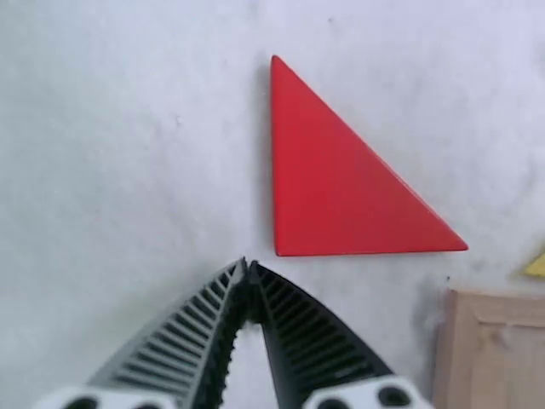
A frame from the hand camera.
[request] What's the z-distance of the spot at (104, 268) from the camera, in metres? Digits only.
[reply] 0.13
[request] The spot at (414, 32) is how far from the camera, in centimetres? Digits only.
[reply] 14
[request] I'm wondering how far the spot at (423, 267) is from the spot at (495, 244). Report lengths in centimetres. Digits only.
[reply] 3
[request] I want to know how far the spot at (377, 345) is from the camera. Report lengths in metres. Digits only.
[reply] 0.14
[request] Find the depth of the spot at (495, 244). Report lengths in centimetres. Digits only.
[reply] 14
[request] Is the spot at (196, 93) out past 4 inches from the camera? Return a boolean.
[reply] true
